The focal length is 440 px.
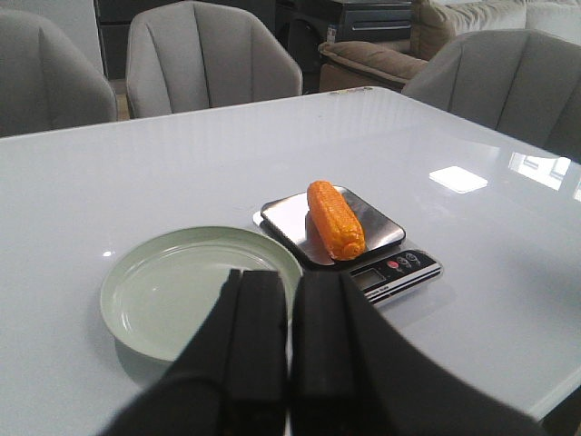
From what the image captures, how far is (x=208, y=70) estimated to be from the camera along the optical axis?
1.251 meters

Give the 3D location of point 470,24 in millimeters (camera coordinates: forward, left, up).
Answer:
(1931, -772, 747)

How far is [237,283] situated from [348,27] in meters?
2.142

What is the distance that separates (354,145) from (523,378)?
51.7cm

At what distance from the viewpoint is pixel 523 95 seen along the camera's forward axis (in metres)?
1.150

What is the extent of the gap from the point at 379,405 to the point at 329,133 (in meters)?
0.840

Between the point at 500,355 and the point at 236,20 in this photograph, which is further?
the point at 236,20

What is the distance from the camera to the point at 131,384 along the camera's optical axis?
0.372 metres

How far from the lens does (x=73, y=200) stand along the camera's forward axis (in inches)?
24.36

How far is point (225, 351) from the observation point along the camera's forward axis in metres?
0.079

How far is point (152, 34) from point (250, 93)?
0.979 feet

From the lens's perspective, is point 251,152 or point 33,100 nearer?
point 251,152

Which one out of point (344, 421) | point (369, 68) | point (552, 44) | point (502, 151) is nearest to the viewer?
point (344, 421)

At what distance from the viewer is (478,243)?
0.586 meters

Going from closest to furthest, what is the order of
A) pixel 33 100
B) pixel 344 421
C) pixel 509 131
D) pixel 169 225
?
pixel 344 421 < pixel 169 225 < pixel 33 100 < pixel 509 131

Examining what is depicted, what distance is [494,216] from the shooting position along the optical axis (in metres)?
0.647

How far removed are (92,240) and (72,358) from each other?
7.18 inches

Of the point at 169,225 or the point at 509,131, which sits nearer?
the point at 169,225

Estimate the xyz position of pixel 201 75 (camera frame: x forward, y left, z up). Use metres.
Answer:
(1.241, 0.251, 0.339)

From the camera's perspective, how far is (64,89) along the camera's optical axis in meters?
1.009

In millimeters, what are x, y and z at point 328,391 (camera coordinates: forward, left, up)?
(75, -6, -32)

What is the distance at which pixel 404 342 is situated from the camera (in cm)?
8.0

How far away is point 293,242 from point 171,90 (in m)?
0.826
